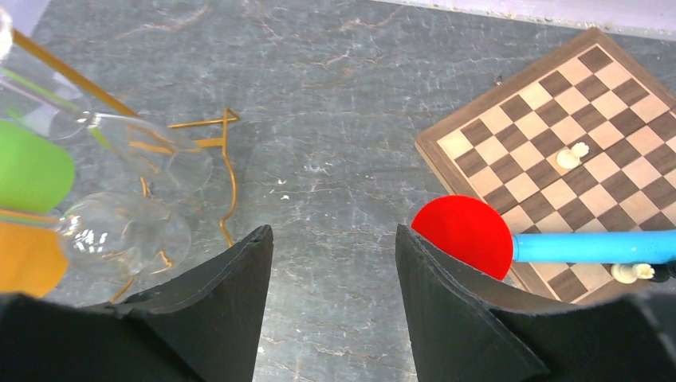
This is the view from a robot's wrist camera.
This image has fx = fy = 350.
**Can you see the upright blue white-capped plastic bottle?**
no

**In a straight line, how far is the chessboard at pixel [558, 119] from the fingertips, in millimetres? Just the number.**
416

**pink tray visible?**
no

